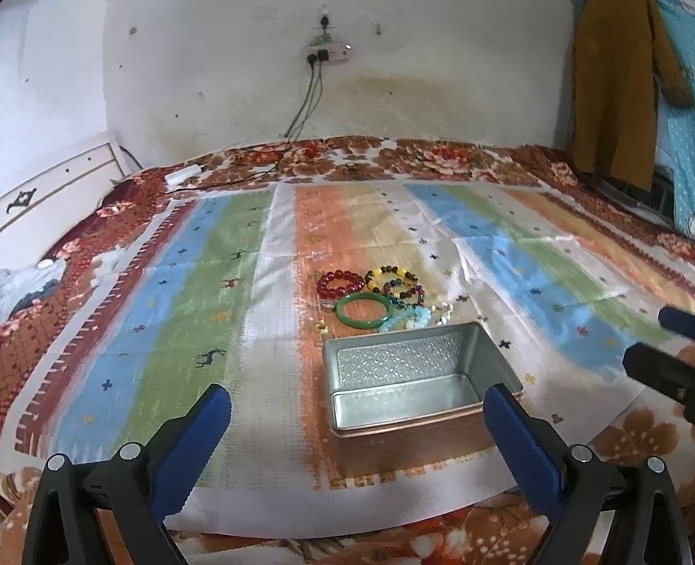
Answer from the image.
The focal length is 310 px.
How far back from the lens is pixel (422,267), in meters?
The camera is 0.483 m from pixel (422,267).

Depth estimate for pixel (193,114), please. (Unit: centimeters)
About 101.8 cm from the camera.

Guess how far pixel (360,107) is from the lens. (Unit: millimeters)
1090 mm or so.

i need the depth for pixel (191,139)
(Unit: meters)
Around 1.075 m.

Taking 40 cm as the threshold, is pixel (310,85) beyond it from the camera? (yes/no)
yes

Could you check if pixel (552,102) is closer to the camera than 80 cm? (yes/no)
no

